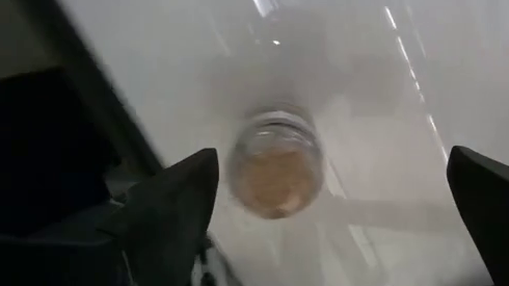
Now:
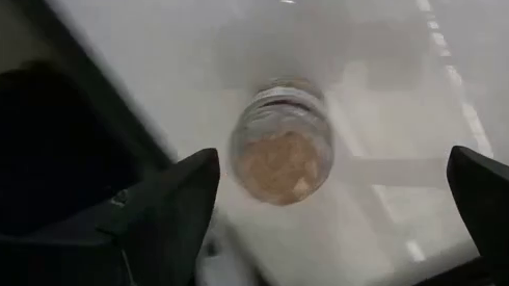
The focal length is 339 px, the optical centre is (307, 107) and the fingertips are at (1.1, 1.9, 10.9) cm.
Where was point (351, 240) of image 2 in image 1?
[331, 280]
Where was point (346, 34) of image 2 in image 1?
[330, 71]
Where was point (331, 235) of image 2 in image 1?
[313, 272]
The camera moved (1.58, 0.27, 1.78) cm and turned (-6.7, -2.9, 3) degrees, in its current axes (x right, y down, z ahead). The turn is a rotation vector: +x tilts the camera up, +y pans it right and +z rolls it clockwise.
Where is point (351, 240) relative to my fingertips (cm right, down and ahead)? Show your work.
In image 1: (331, 280)
Lens distortion: small
With the camera's turn undone = (331, 280) rotated by (6.7, 2.9, -3) degrees = (354, 232)
Shift in y = 232 - 240 = -8 px, too small to triangulate
Depth by eye ≈ 19.8 cm
Right of the camera = (x - centre x) * depth / focal length = (351 - 307) * 19.8 / 339 = 2.6 cm
Down from the camera = (y - centre y) * depth / focal length = (240 - 107) * 19.8 / 339 = 7.8 cm
From the fingertips = (right, down, depth) - fingertips = (2.6, 7.8, 19.8) - (1.1, 1.9, 10.9) = (1.5, 5.9, 8.9) cm
If I closed now, would that point be between the fingertips? no
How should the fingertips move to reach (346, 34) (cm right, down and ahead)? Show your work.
In image 1: (330, 71)
Lens distortion: small
With the camera's turn undone = (330, 71) rotated by (6.7, 2.9, -3) degrees = (345, 28)
Shift in y = 28 - 34 = -6 px, too small to triangulate
Depth by eye ≈ 16.1 cm
Right of the camera = (x - centre x) * depth / focal length = (346 - 307) * 16.1 / 339 = 1.9 cm
Down from the camera = (y - centre y) * depth / focal length = (34 - 107) * 16.1 / 339 = -3.5 cm
From the fingertips = (right, down, depth) - fingertips = (1.9, -3.5, 16.1) - (1.1, 1.9, 10.9) = (0.8, -5.4, 5.2) cm
If I closed now, would that point be between the fingertips? no
